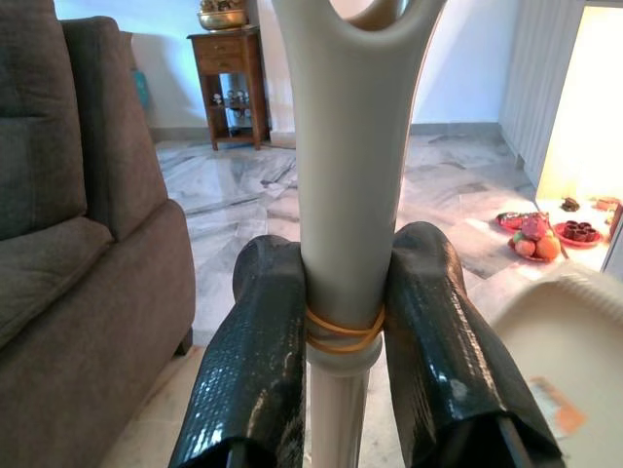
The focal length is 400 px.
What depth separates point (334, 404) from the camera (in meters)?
0.11

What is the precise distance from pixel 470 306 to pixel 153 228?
859 millimetres

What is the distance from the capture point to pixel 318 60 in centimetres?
6.0

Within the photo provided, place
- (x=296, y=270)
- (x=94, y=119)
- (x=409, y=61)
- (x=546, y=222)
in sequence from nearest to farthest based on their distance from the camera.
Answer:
(x=409, y=61) → (x=296, y=270) → (x=94, y=119) → (x=546, y=222)

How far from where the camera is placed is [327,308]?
3.45 inches

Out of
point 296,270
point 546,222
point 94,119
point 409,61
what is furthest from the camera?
point 546,222

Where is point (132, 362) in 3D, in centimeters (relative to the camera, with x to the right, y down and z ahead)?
(-36.3, 26.4, 79.3)

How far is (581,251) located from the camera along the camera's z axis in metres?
1.32

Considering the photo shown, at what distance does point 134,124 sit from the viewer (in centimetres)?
81.4

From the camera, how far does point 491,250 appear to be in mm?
1405

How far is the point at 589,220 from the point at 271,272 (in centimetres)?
170.2

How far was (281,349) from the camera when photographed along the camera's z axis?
0.06 metres

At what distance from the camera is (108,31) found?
77.2cm

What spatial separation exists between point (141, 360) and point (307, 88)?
34.86 inches

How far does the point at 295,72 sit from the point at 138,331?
84.8 cm

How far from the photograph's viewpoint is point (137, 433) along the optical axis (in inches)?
35.77

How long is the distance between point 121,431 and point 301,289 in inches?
35.19

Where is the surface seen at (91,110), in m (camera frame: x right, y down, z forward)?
(-0.426, -0.227, 0.759)

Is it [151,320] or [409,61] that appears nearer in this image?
[409,61]

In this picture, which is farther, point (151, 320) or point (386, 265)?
point (151, 320)

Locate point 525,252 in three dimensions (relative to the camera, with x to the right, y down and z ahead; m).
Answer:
(0.705, 0.074, 1.324)

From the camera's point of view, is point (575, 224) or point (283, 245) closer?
point (283, 245)
